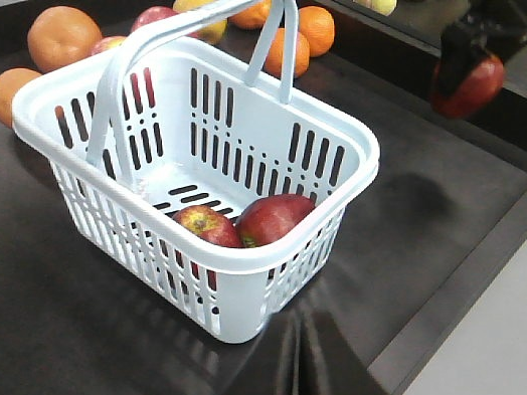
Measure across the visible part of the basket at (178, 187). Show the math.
Physical size ≈ 24.5 cm
Opposite edges: (90, 240), (321, 102)
Size in pixels = √((321 − 90)² + (240 − 102)²) = 269 px
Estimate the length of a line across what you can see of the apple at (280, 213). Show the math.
Physical size ≈ 7.6 cm
Opposite edges: (238, 232), (311, 200)
Size in pixels = √((311 − 238)² + (232 − 200)²) = 80 px
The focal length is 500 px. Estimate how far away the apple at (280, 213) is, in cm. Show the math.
Depth = focal length × physical size ÷ size in pixels = 500 × 7.6 ÷ 80 = 47.5 cm
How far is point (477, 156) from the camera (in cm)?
67.3
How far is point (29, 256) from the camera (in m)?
0.481
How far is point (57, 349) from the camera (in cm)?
41.8
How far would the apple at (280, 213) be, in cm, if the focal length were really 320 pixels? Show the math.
Depth = focal length × physical size ÷ size in pixels = 320 × 7.6 ÷ 80 = 30.4 cm
